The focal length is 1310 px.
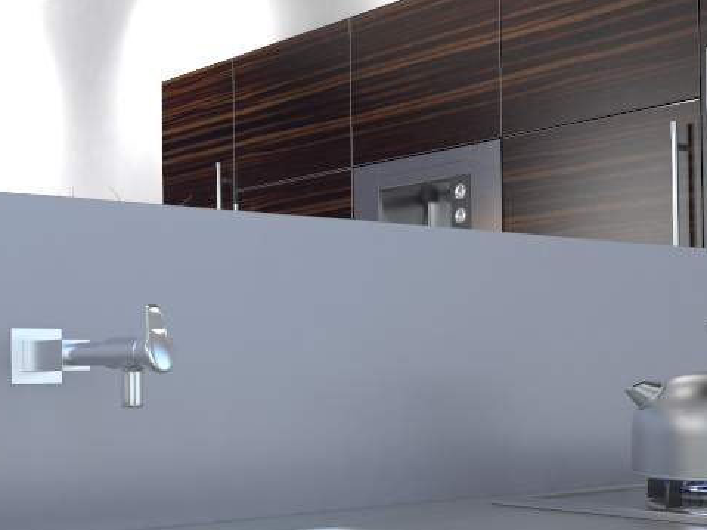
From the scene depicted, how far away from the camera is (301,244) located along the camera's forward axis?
1723 mm

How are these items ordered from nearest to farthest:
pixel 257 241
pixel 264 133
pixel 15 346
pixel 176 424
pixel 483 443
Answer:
pixel 15 346
pixel 176 424
pixel 257 241
pixel 483 443
pixel 264 133

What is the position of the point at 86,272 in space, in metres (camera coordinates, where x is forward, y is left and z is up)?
(1.51, 0.31, -0.01)

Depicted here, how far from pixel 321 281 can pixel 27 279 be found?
43cm

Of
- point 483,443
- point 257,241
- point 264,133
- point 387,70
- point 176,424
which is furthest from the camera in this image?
point 264,133

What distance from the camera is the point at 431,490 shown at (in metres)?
1.84

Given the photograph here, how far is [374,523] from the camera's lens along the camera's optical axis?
1.59 m

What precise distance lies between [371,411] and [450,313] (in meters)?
0.21

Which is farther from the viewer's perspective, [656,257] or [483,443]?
[656,257]

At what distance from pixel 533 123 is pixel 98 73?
3.15m

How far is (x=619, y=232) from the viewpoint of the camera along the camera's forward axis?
421 centimetres

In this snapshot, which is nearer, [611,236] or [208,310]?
[208,310]

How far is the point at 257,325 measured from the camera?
5.47 ft

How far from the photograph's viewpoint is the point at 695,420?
5.30ft

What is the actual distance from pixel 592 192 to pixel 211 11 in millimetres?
2504

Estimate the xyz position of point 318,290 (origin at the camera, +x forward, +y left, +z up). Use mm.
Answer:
(1735, 47, -34)

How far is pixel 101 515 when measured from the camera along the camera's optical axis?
4.92 ft

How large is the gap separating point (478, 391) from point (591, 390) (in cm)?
25

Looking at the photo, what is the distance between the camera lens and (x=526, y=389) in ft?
6.52

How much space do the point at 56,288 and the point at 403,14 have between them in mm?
3713

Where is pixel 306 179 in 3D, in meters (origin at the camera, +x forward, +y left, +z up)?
(5.44, 0.20, 0.35)

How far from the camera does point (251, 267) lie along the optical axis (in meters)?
1.67
